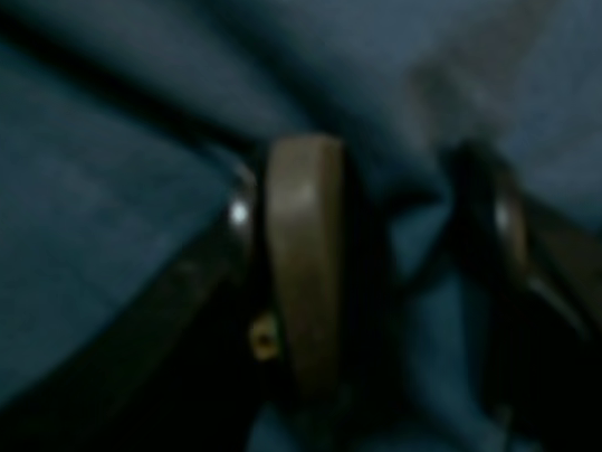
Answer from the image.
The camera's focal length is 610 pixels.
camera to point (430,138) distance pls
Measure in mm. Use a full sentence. Point (430,138) appears at a camera distance of 101mm.
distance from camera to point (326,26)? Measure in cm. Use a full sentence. In camera coordinates, point (326,26) has a depth of 10.1cm.
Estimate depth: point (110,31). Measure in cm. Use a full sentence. The camera is separated from point (110,31) by 10.5cm.
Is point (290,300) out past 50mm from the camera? yep
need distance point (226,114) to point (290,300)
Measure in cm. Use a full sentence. The estimated distance from point (290,300) to point (226,114) is 3.6cm.
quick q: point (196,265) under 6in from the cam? yep
